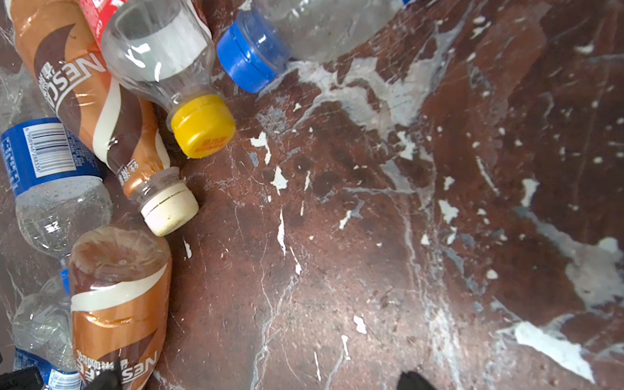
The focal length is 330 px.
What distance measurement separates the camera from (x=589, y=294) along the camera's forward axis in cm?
14.1

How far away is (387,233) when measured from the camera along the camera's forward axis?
164mm

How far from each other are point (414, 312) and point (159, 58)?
0.534ft

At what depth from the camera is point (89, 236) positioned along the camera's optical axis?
0.172 m

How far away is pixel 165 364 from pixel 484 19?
0.268 m

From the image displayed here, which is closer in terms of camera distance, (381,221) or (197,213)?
(381,221)

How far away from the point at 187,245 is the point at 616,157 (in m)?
0.208

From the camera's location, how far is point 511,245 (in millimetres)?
148

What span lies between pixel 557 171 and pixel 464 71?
4.9 cm

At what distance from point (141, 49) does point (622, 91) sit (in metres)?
0.185

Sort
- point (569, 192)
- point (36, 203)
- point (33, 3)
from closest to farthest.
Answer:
point (569, 192) → point (33, 3) → point (36, 203)

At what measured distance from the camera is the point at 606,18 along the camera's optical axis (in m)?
0.133

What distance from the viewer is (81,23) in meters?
0.168

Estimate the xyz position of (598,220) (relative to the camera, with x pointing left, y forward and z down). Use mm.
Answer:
(-101, 138, 9)

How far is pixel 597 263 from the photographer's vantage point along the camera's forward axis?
139mm

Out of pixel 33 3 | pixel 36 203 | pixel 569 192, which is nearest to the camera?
pixel 569 192

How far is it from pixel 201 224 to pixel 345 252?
0.095 m

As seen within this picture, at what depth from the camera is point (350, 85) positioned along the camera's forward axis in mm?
165

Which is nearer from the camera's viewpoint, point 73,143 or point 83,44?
point 83,44

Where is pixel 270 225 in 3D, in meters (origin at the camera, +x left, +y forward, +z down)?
(0.026, 0.187, 0.017)

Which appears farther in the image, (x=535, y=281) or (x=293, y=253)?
(x=293, y=253)

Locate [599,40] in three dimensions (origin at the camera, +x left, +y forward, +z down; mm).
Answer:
(-97, 134, -50)

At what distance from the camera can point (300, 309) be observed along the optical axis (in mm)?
184
